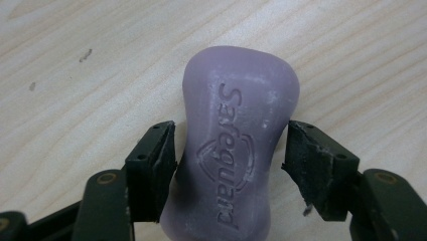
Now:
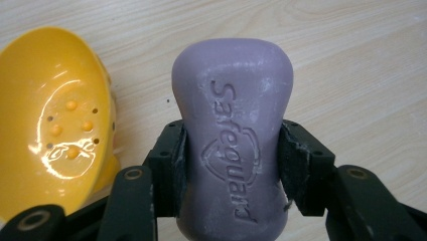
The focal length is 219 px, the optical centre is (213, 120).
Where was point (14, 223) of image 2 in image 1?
on the gripper
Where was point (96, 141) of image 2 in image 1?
out of view
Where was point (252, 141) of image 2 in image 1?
moved
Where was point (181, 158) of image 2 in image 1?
on the gripper
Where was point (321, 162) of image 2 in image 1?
on the gripper
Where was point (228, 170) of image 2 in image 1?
moved
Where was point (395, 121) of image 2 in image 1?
out of view
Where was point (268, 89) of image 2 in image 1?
moved
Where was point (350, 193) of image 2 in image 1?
on the gripper
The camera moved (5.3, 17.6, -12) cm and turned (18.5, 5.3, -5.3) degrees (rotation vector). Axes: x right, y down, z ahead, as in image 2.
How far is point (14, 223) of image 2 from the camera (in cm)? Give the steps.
Same point in image 1: it moves with the camera, so can't triangulate
Depth ≈ 5.1 cm
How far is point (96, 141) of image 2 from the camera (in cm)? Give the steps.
Same point in image 1: out of view, so can't triangulate
Depth ≈ 15.9 cm
